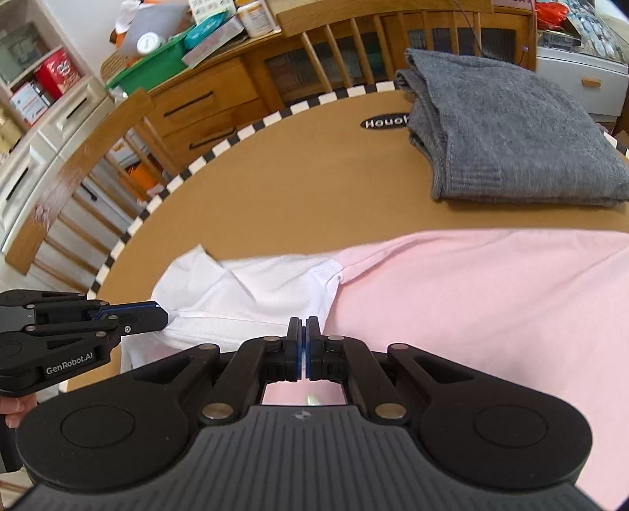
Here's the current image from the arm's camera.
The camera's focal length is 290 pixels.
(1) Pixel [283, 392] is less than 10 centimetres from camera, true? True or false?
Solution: false
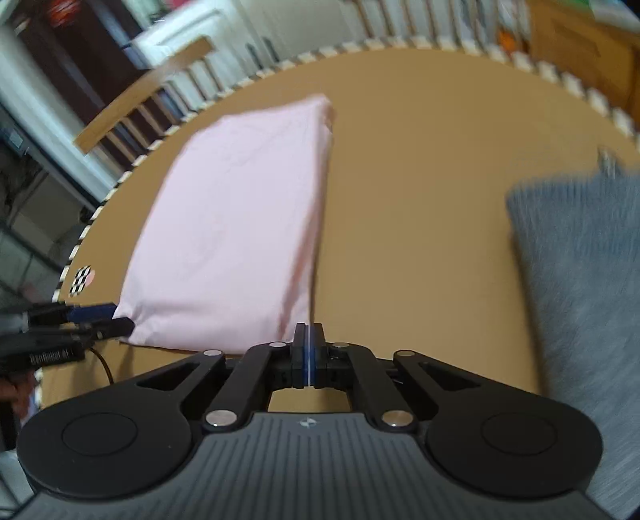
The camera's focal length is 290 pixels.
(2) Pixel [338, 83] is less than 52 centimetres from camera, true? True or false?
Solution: true
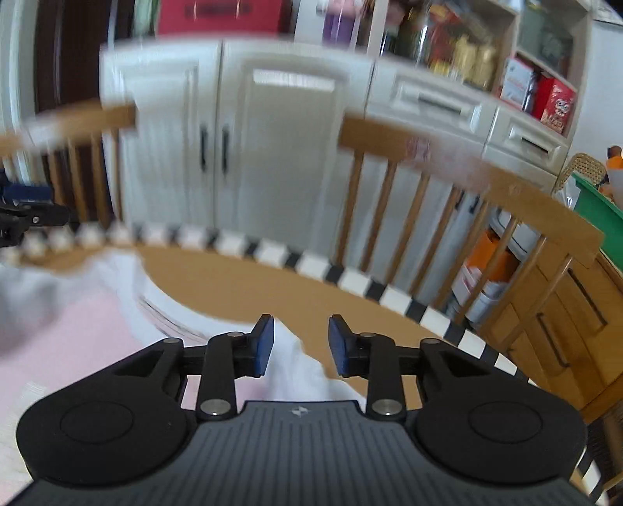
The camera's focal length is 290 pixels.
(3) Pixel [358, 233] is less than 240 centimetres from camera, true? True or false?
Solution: true
